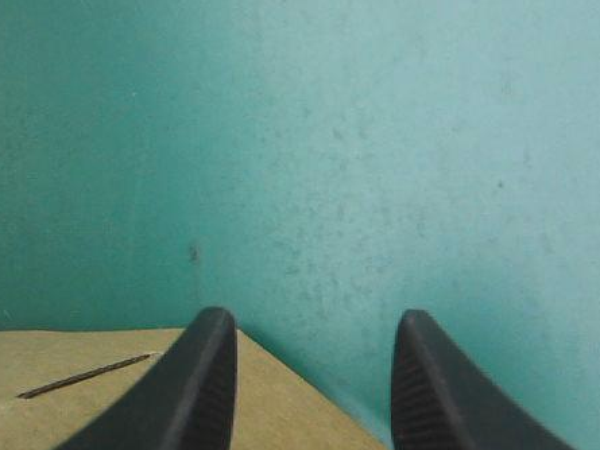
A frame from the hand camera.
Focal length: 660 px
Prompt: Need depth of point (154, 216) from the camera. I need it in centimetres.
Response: 30.3 cm

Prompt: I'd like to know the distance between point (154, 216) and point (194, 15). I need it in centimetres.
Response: 9.6 cm

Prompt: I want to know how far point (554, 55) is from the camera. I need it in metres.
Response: 0.266 m

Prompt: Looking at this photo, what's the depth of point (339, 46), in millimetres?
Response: 290 mm

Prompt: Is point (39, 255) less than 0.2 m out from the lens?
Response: No

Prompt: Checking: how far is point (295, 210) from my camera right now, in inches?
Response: 11.3 in

